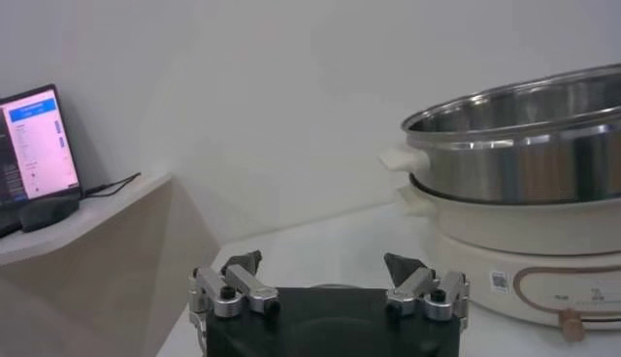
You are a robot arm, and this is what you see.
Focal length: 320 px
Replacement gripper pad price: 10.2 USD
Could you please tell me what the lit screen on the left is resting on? It is resting on a white ledge.
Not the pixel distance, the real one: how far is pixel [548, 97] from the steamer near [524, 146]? about 270 mm
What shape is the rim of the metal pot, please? Round.
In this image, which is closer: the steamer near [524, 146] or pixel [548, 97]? the steamer near [524, 146]
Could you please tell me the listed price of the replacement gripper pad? 10.2 USD
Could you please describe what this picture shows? A robot gripper faces a white surface with a cream electric cooking appliance and a steel pot section on the right, while a lit screen sits on a ledge to the left.
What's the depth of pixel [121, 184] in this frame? about 708 mm
